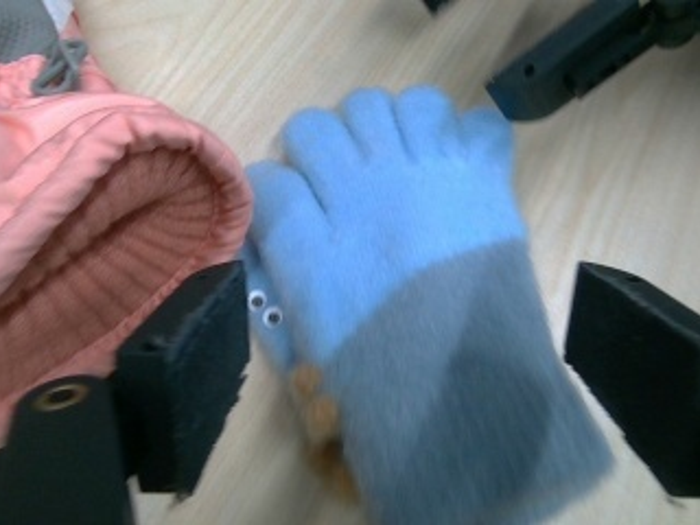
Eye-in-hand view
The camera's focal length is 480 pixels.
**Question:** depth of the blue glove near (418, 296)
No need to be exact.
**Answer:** I'd say 12 centimeters.

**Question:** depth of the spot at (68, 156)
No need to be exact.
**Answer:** I'd say 9 centimeters.

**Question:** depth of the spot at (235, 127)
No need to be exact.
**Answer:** I'd say 17 centimeters.

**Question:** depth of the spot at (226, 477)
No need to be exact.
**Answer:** I'd say 12 centimeters.

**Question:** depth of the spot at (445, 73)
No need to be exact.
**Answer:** I'd say 19 centimeters.

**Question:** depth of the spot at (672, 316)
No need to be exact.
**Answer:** I'd say 7 centimeters.

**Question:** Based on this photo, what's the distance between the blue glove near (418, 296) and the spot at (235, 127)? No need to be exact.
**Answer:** About 9 centimeters apart.

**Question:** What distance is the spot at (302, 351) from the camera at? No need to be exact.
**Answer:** Close to 12 centimeters.

